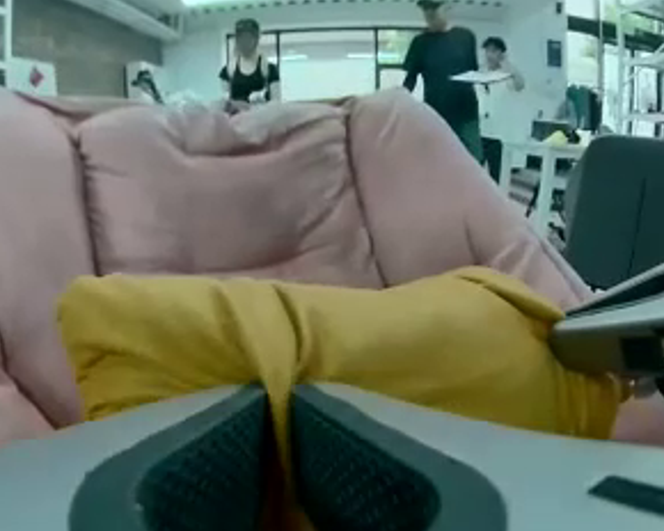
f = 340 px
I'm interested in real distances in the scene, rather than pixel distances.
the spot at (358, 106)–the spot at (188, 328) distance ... 482 millimeters.
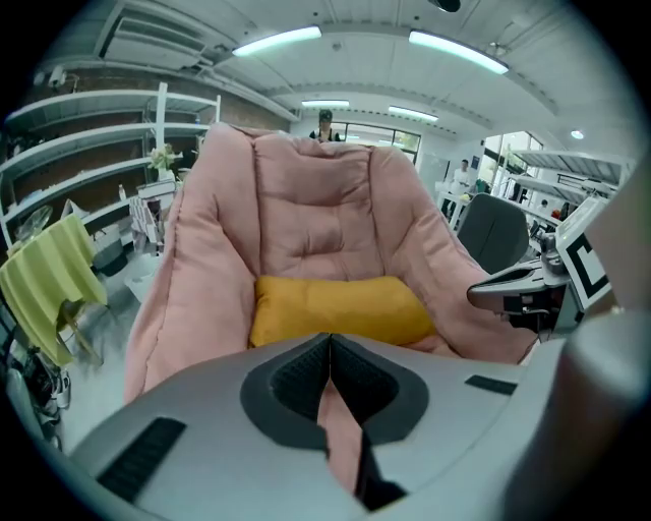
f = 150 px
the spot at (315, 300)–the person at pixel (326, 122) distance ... 2153 millimeters.
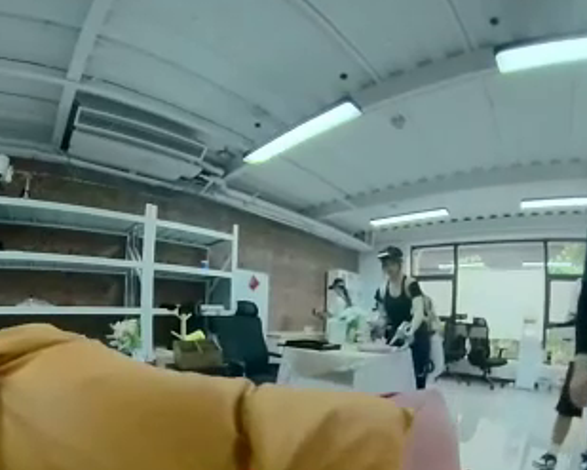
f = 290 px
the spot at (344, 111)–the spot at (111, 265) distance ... 2231 millimeters.
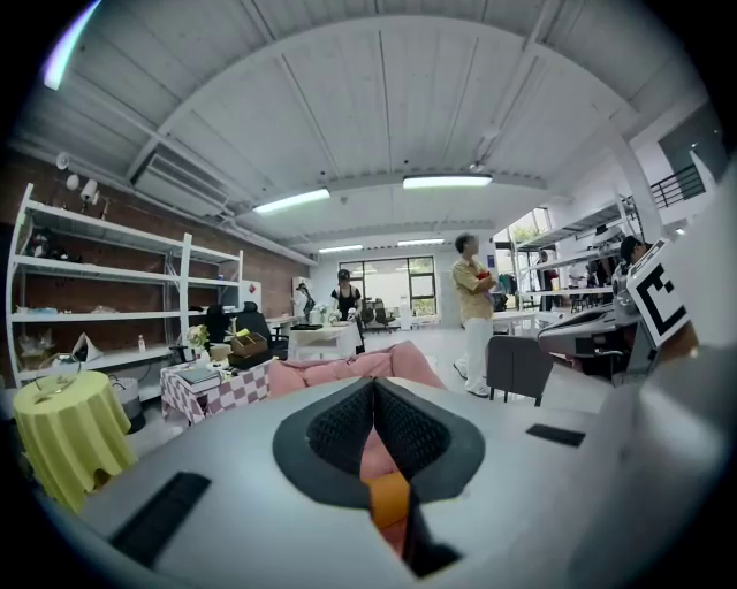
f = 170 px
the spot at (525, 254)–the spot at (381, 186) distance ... 5933 millimeters.
